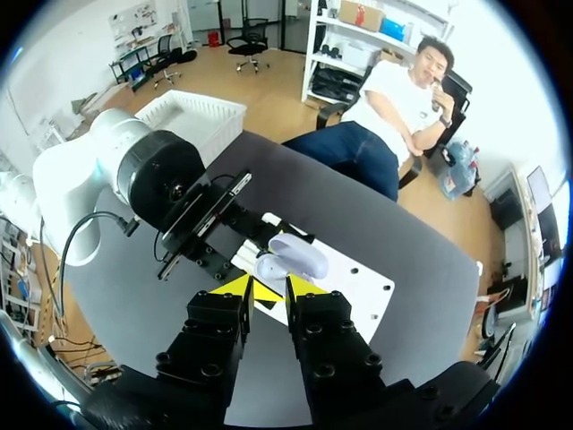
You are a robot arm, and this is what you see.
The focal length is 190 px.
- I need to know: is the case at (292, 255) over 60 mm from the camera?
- Yes
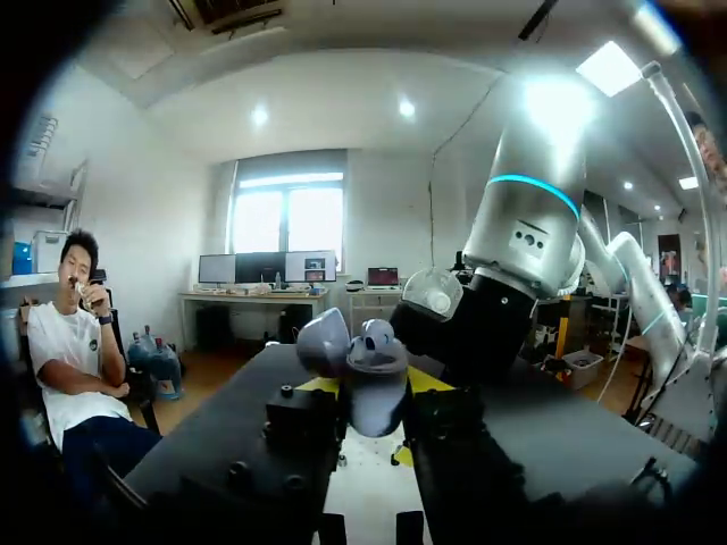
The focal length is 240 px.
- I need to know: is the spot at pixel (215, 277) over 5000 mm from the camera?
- No
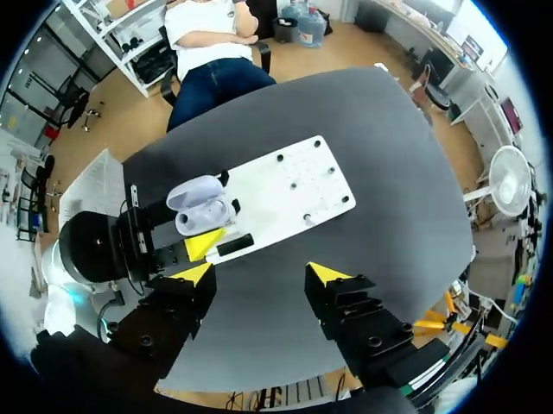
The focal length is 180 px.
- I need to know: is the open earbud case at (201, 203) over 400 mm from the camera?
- No
